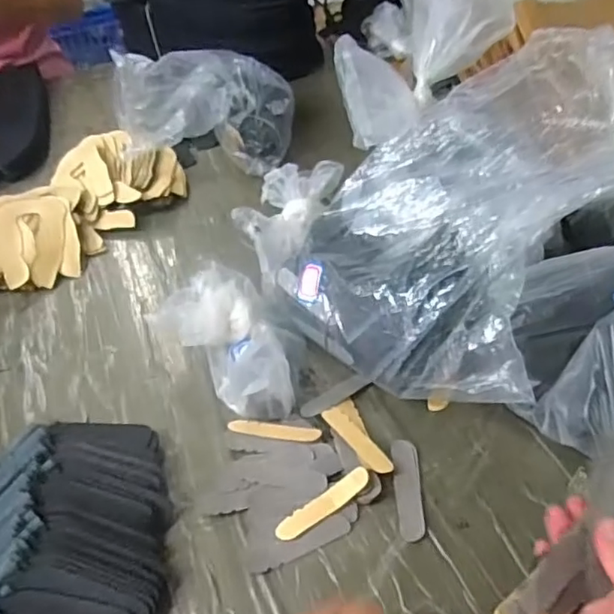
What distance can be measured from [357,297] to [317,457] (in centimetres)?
13.8

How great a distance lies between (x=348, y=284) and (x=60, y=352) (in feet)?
1.044

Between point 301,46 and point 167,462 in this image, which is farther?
point 301,46

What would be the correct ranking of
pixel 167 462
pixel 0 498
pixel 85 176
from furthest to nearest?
1. pixel 85 176
2. pixel 167 462
3. pixel 0 498

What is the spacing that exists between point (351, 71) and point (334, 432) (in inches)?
13.31

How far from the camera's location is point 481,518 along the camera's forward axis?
0.448 m

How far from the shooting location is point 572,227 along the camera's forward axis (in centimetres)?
62.5

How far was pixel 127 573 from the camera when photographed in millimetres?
429

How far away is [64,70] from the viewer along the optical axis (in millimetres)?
1202

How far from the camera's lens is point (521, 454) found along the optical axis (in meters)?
0.482

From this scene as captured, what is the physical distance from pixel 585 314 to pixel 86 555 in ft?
1.381

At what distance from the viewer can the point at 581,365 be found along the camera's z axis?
17.69 inches

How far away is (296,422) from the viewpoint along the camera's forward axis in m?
0.529

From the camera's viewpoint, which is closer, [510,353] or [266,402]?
[510,353]

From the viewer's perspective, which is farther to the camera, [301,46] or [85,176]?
[301,46]

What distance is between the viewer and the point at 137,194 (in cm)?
75.6

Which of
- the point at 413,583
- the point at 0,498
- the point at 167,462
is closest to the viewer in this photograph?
the point at 413,583

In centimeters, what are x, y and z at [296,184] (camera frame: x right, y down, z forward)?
(-1.3, -14.2, 68.2)

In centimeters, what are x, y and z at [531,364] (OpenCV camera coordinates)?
(17.9, 4.6, 47.0)

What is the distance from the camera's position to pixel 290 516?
460 mm

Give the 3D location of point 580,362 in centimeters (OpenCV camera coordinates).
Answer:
(20.9, 4.3, 45.1)

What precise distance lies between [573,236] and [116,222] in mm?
537

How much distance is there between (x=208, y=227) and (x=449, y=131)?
32.6 cm
